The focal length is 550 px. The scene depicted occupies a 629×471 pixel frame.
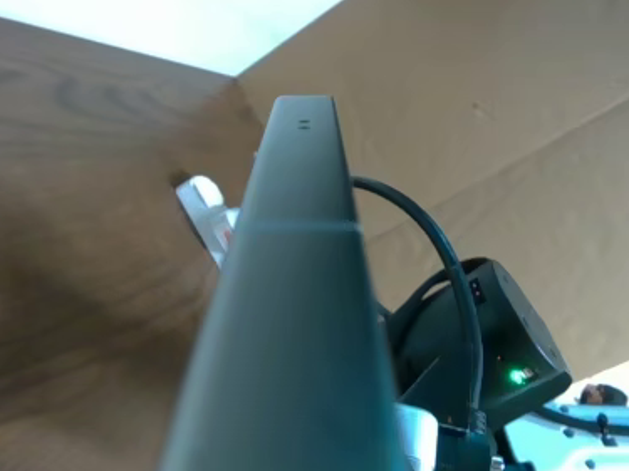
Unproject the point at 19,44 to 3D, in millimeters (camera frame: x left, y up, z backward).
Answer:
(300, 195, -543)

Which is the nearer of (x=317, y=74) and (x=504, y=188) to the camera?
(x=504, y=188)

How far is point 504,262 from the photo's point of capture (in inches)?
38.64

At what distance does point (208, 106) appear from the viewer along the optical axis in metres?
0.902

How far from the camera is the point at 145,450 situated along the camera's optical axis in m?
0.077

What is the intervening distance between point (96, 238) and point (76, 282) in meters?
0.059

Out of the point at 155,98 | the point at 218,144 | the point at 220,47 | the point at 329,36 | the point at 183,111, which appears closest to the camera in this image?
the point at 155,98

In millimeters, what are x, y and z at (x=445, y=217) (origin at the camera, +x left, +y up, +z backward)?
(-240, 34, -1002)

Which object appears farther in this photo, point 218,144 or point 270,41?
point 270,41

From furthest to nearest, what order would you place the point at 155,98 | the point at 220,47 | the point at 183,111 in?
the point at 220,47 > the point at 183,111 > the point at 155,98

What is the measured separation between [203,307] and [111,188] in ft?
0.525

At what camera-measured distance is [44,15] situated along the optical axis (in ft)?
1.902

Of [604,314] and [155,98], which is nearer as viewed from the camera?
[155,98]

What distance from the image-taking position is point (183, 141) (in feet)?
2.480

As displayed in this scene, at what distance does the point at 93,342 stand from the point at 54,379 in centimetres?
5.2

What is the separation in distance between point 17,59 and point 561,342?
3.040ft

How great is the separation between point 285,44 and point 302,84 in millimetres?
85

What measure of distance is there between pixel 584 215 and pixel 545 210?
0.062 m

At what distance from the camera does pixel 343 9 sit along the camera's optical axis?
0.999 meters

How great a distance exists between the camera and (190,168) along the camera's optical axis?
2.423ft

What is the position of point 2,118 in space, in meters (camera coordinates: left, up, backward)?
(0.273, 0.103, -0.471)

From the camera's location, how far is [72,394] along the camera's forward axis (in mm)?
398

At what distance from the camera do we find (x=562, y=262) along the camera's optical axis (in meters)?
0.951
